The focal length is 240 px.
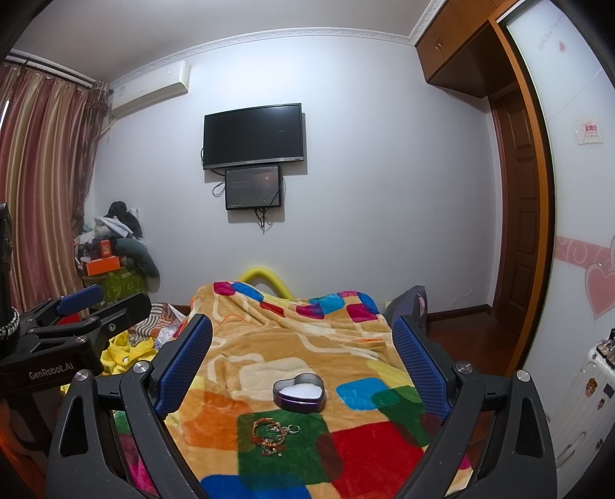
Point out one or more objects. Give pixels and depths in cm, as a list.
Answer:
- open purple heart-shaped tin (299,390): 41.1 cm
- colourful blanket (292,346): 58.5 cm

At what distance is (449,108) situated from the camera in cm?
143.0

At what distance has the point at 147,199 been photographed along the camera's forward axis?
1666mm

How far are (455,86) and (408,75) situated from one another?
44.0 cm

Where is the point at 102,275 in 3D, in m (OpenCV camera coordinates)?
(-1.447, 0.153, 1.298)

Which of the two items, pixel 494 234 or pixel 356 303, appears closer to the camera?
pixel 356 303

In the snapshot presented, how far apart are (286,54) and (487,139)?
6.221 ft

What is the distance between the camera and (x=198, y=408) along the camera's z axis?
31.8 centimetres

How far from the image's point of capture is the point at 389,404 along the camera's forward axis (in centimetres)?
36.2

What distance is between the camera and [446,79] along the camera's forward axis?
125.0 cm

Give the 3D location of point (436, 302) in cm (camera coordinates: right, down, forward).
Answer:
(115.7, 40.7, 174.2)

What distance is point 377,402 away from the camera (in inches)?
14.68

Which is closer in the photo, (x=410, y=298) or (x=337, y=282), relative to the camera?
(x=410, y=298)

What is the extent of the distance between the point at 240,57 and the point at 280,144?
95.9cm

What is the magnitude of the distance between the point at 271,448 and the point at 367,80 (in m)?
2.097

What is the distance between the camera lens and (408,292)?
1.563 meters

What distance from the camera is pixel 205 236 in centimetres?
170.5

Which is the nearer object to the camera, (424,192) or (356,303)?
(356,303)
